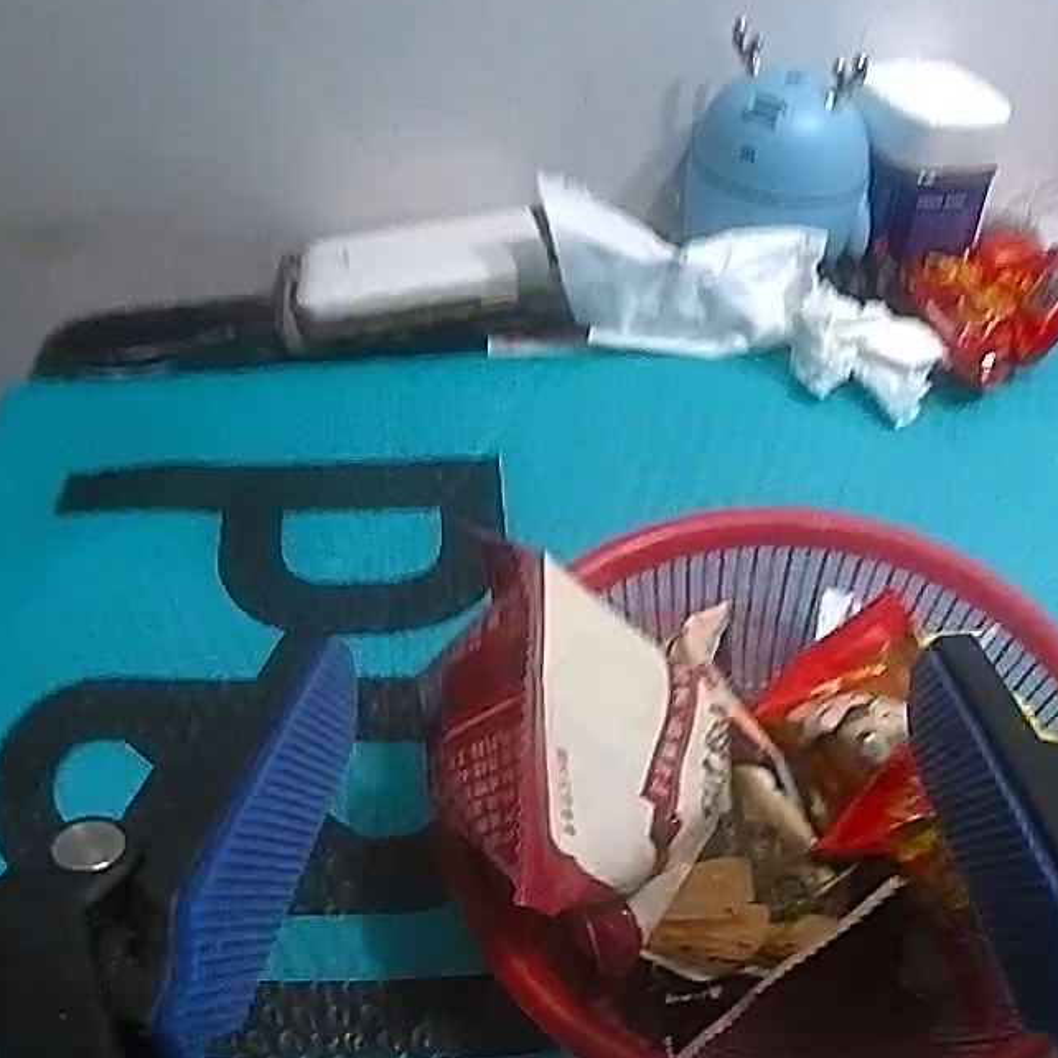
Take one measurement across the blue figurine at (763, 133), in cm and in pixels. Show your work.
Physical size ≈ 7.8 cm
Edges: (696, 125), (869, 148)
Apparent size = √((869 − 696)² + (148 − 125)²) = 175 px
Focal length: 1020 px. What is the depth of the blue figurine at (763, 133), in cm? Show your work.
Distance = focal length × physical size / apparent size = 1020 × 7.8 / 175 = 45.5 cm
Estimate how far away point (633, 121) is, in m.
0.476
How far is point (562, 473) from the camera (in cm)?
38.1
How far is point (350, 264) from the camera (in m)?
0.448
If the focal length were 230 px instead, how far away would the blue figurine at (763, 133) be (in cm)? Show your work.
Distance = focal length × physical size / apparent size = 230 × 7.8 / 175 = 10.3 cm
